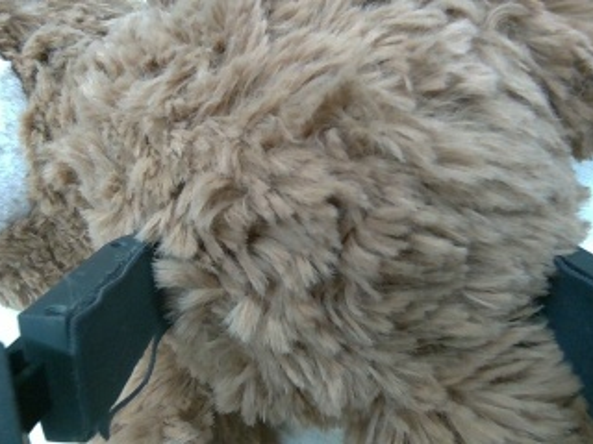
Prompt: Which would the camera see as farther away: the surface at (45, 369) or the surface at (188, 322)? Return JSON.
Response: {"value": "surface at (188, 322)"}

Prompt: Depth of the surface at (212, 363) from the viewer? Report lengths in metres. Return JSON.
Response: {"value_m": 0.088}

Prompt: How far off is the surface at (341, 115) from whoever took this picture? Report lengths in metres. Return JSON.
Response: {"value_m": 0.077}

Prompt: Compute the depth of the bear at (321, 185) in camera coordinates. Report lengths in metres. Return JSON.
Response: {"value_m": 0.076}

Prompt: How far does the camera sit from the surface at (440, 113)? Report lengths in metres. Return JSON.
Response: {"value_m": 0.076}

Prompt: depth from camera for the surface at (193, 293)
Report lengths in metres. Return JSON.
Response: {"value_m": 0.085}

